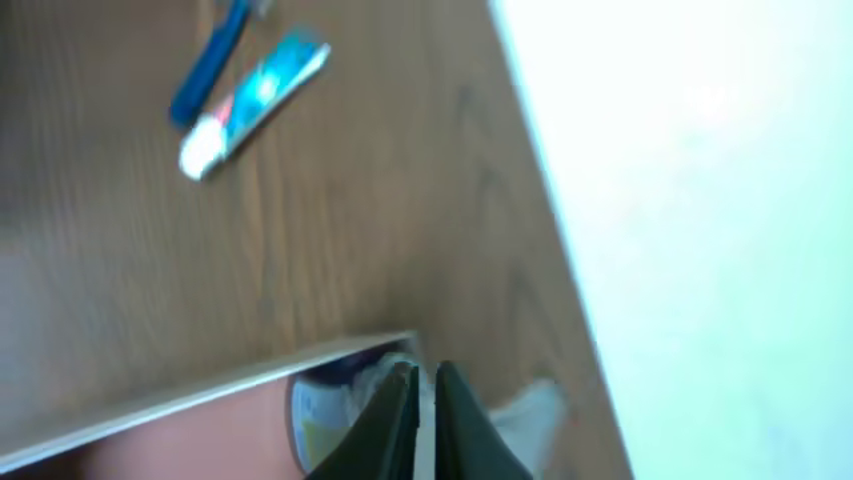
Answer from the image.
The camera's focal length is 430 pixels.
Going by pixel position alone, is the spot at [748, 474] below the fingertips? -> yes
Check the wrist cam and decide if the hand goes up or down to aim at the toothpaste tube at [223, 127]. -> up
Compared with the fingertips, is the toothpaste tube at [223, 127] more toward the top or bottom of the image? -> top
